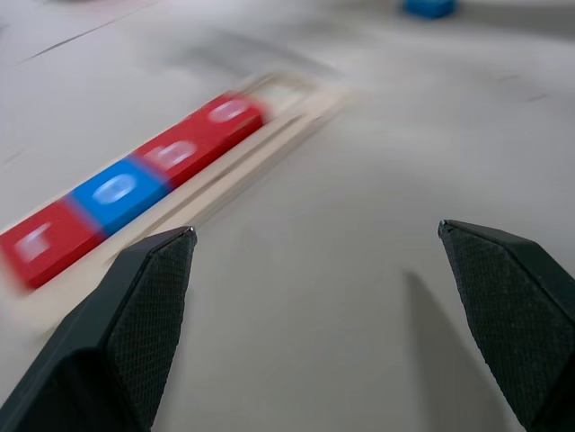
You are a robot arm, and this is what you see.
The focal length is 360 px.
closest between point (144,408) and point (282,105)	point (144,408)
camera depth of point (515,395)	6.9 centimeters
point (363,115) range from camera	17.9 centimeters
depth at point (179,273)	8.8 centimeters
